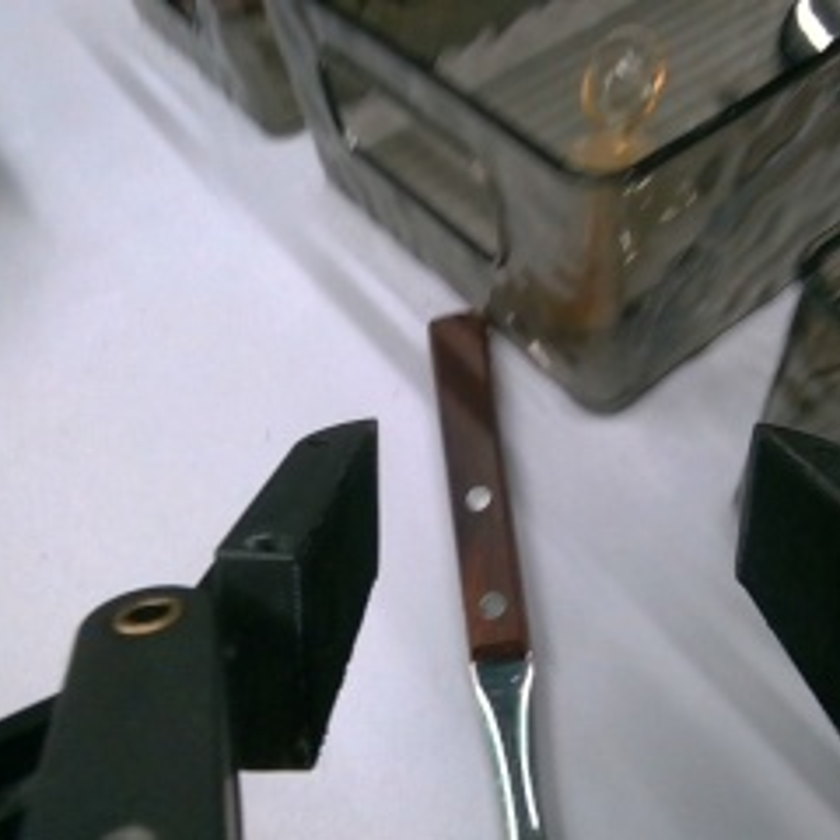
Q1. From this photo, how wide is the wooden handle in millimetres? Format: JSON
A1. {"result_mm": 13}

